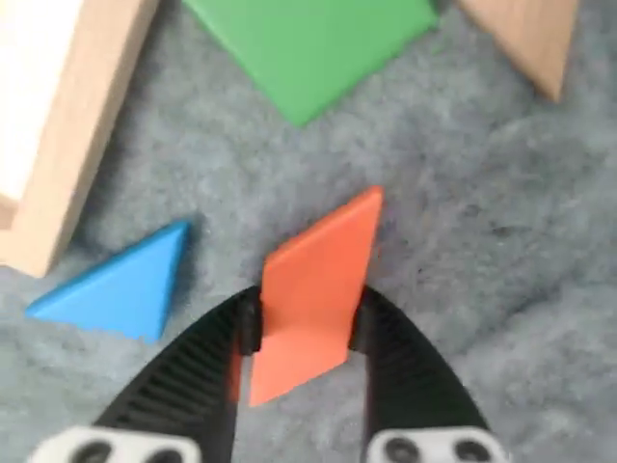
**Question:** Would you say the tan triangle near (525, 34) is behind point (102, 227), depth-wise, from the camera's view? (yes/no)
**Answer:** no

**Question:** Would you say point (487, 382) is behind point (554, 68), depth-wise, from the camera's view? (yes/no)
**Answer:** yes

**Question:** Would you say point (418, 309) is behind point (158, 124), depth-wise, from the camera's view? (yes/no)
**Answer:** yes

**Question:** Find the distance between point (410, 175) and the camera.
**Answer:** Maybe 10.5 centimeters.

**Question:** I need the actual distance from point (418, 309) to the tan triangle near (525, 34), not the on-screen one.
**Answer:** Straight line: 7.1 centimeters.

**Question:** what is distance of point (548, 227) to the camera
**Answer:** The camera is 11.0 centimeters from point (548, 227).

